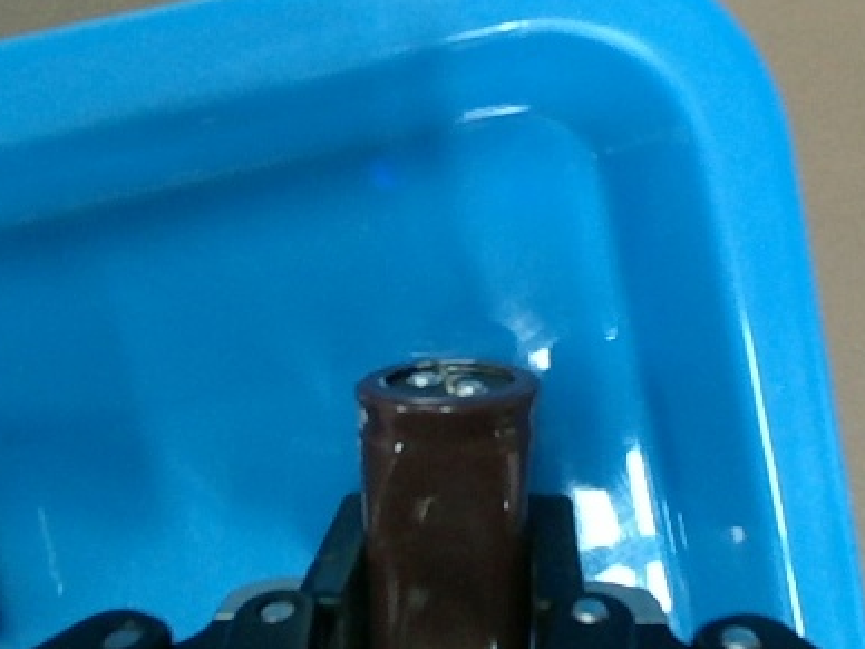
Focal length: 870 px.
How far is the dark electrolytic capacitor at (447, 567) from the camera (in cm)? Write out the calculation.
True size ≈ 2.4 cm
Edge pixels: (368, 567), (527, 567)
Size in the image = 527 - 368 = 159 px
Depth = focal length × true size / size in the image = 870 × 2.4 / 159 = 13.1 cm
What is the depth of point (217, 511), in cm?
15.5
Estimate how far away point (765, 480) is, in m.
0.14
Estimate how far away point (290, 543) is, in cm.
15.7
